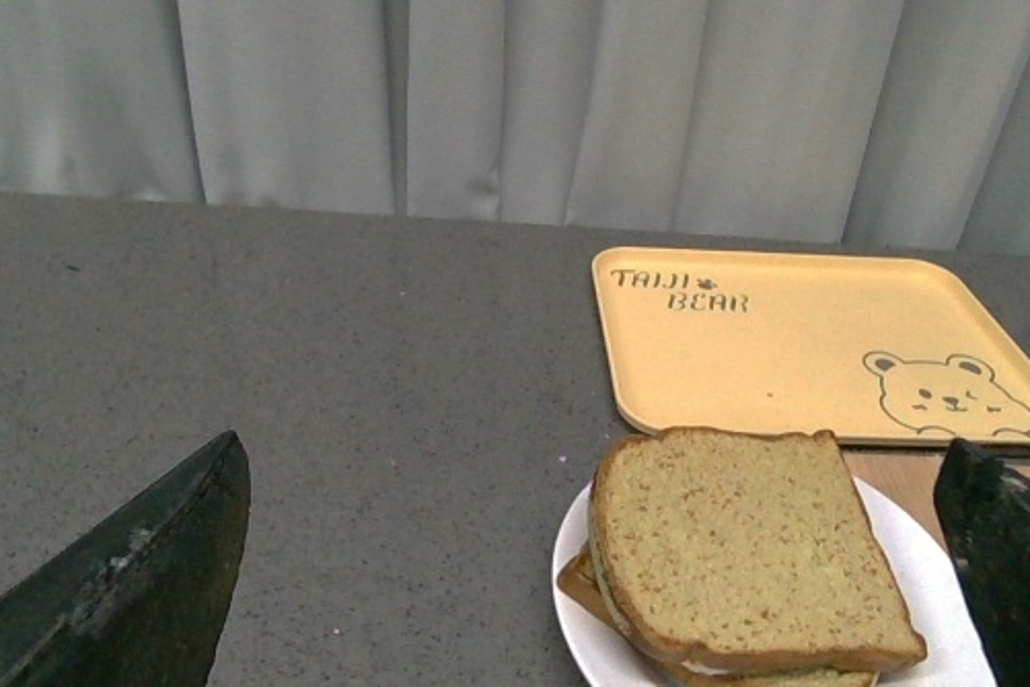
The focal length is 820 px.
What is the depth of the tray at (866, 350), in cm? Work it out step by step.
Real size: about 30.9 cm
Edge pixels: (606, 338), (1027, 357)
Size in pixels = sqrt((1027 - 606)^2 + (357 - 338)^2) = 421 px
Depth = focal length * real size / size in pixels = 820 * 30.9 / 421 = 60.2 cm
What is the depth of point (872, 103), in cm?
67.9
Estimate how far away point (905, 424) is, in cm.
54.2
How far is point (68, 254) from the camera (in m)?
0.666
